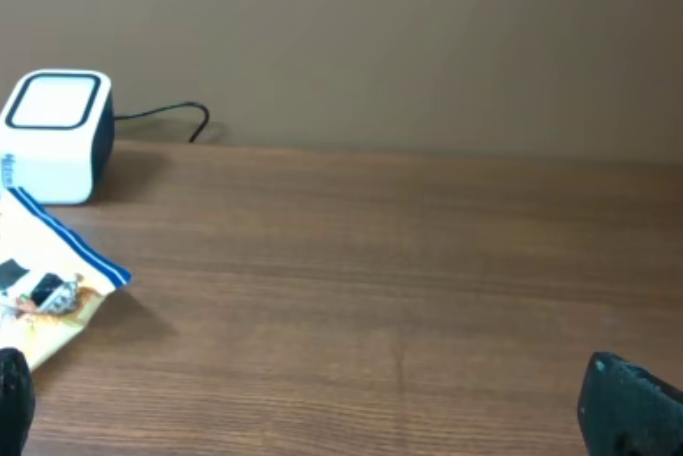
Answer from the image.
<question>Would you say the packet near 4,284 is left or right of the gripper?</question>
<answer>Left</answer>
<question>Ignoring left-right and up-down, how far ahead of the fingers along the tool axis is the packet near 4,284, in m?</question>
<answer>0.204 metres</answer>
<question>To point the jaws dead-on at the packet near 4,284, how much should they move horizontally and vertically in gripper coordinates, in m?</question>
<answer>0.180 metres to the left / 0.131 metres down</answer>
